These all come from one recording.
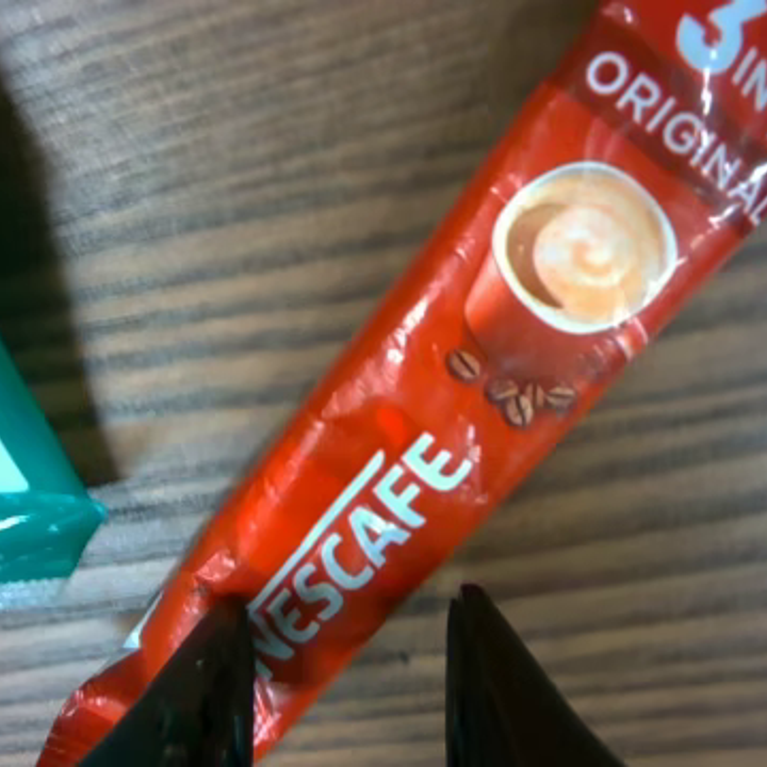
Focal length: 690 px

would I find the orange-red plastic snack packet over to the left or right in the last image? right
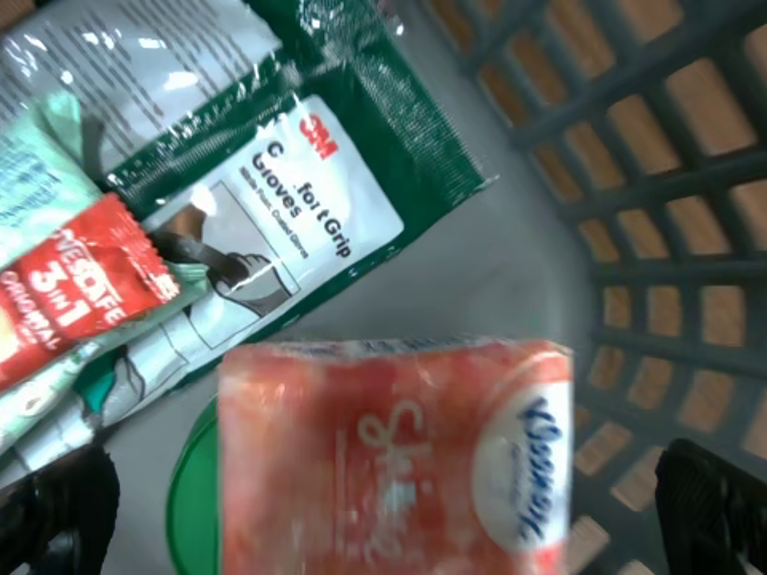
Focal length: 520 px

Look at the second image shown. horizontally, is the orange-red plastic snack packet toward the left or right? left
